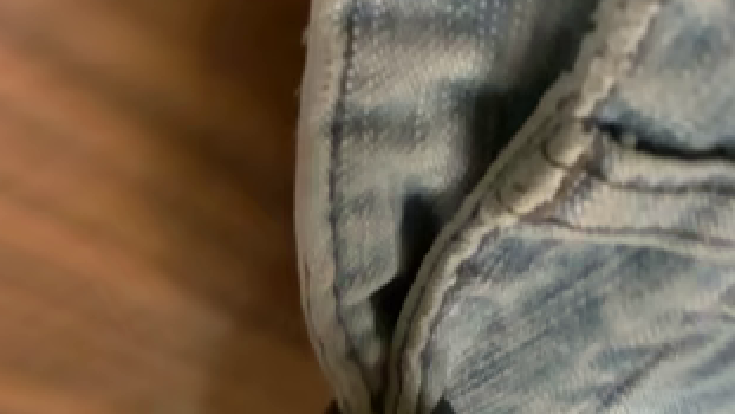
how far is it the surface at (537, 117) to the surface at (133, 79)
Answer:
approx 4.4 cm
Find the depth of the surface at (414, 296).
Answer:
Approximately 9.4 cm.
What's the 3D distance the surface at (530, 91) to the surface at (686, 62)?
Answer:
About 1.8 cm.
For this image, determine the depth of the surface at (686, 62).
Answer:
It's about 8.3 cm away.
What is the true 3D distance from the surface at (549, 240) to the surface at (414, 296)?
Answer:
Best guess: 1.8 cm.
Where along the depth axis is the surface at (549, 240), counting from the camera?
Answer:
9.4 cm, roughly.
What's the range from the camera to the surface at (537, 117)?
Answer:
Roughly 8.7 cm from the viewpoint.
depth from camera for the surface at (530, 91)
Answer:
Roughly 8.5 cm from the viewpoint.
